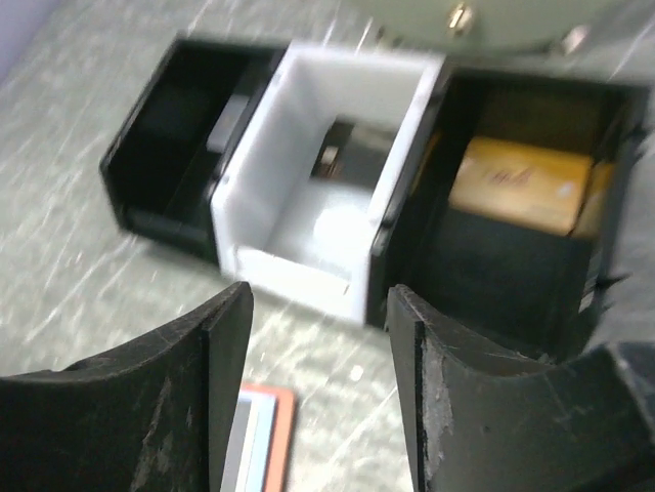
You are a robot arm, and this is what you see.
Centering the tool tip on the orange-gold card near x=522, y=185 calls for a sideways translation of 5.5 inches to the right.
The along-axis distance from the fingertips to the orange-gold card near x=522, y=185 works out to 5.4 inches.
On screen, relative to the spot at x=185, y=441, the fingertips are higher.
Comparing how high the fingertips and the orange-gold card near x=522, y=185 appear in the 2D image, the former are lower.
